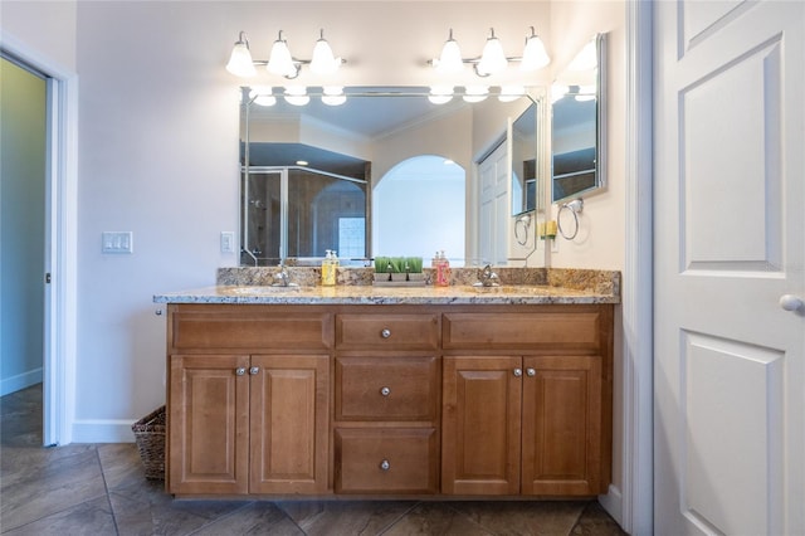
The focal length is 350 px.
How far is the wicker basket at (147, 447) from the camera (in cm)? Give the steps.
Endpoints: (159, 406), (159, 481)
True size ≈ 33.1 cm
Apparent size = 481 − 406 = 75 px
Depth = focal length × true size / apparent size = 350 × 33.1 / 75 = 154.5 cm
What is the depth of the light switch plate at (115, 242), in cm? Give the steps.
Endpoints: (101, 242), (133, 242)
True size ≈ 16.7 cm
Apparent size = 133 − 101 = 32 px
Depth = focal length × true size / apparent size = 350 × 16.7 / 32 = 182.7 cm
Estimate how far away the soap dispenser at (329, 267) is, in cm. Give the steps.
Endpoints: (329, 249), (328, 286)
True size ≈ 19.2 cm
Apparent size = √((329 − 328)² + (286 − 249)²) = 37 px
Depth = focal length × true size / apparent size = 350 × 19.2 / 37 = 181.6 cm
